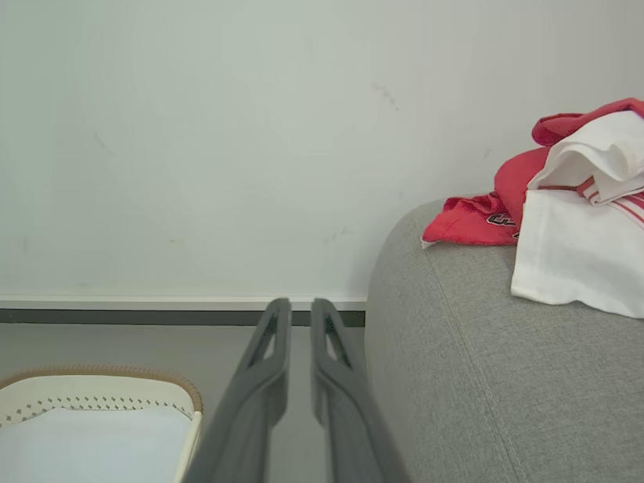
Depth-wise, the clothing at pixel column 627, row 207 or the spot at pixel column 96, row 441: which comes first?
The clothing at pixel column 627, row 207.

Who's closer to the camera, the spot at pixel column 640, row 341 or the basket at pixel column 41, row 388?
The spot at pixel column 640, row 341.

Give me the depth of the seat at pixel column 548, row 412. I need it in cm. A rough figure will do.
21 centimeters.

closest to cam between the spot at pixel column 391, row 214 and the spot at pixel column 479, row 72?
The spot at pixel column 479, row 72.

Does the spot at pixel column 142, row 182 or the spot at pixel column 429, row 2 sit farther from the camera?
The spot at pixel column 142, row 182.

